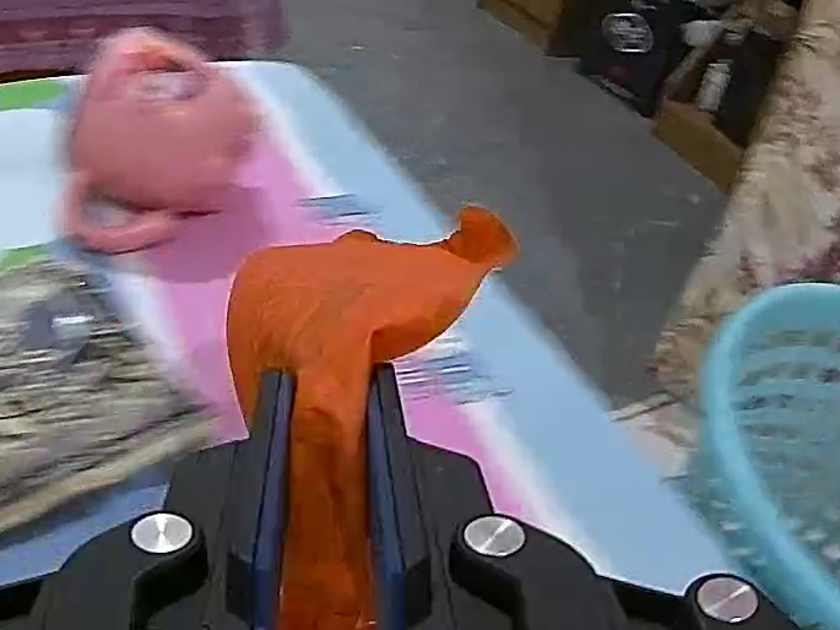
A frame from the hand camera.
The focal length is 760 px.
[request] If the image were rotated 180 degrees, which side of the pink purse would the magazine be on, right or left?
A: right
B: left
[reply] A
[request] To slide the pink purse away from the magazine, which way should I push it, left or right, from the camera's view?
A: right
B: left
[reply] A
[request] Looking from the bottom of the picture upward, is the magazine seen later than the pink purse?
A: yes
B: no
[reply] B
